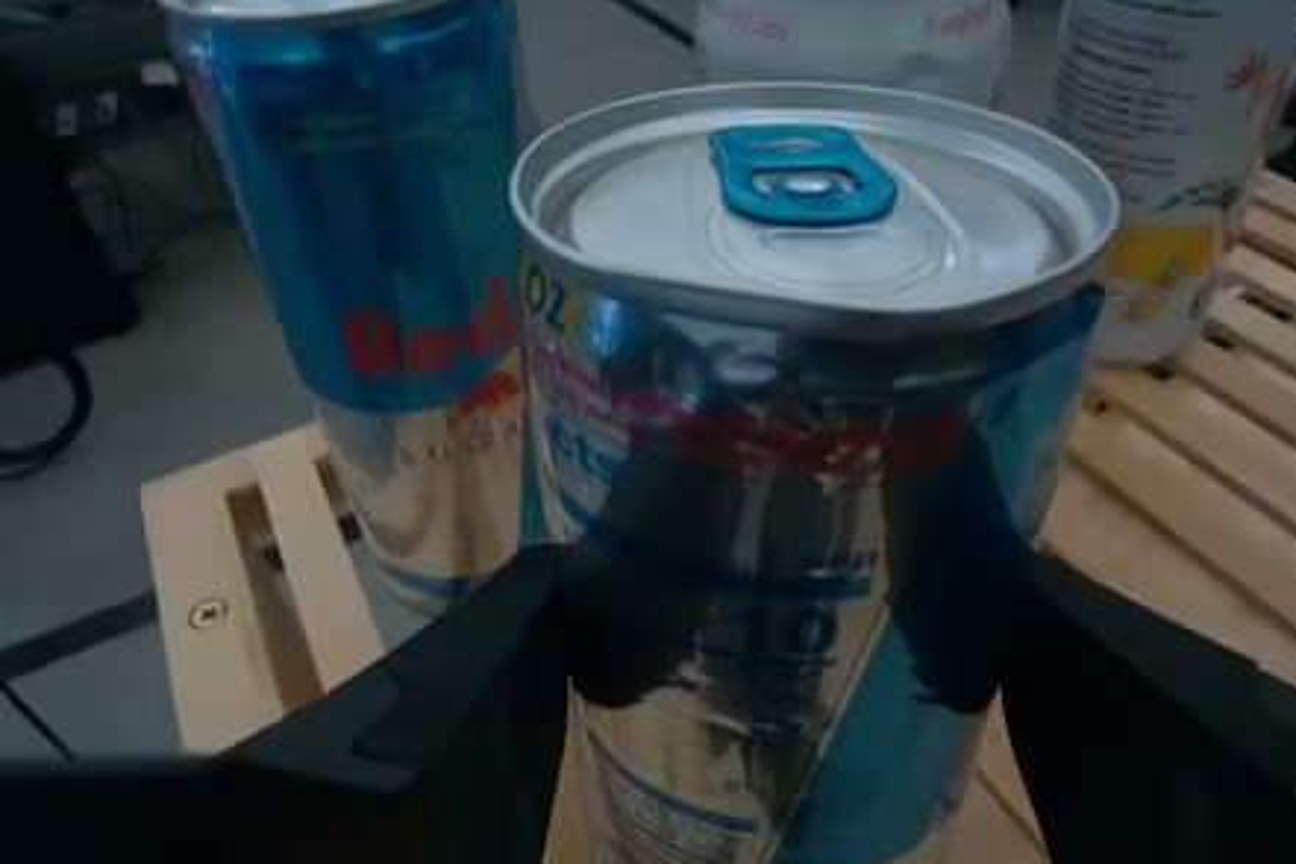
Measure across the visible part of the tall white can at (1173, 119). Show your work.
True span ≈ 5.1 cm
Opposite edges: (1052, 95), (1268, 138)
Span in pixels = √((1268 − 1052)² + (138 − 95)²) = 220 px
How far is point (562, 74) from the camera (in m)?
3.115
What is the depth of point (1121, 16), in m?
0.213
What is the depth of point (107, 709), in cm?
138.0
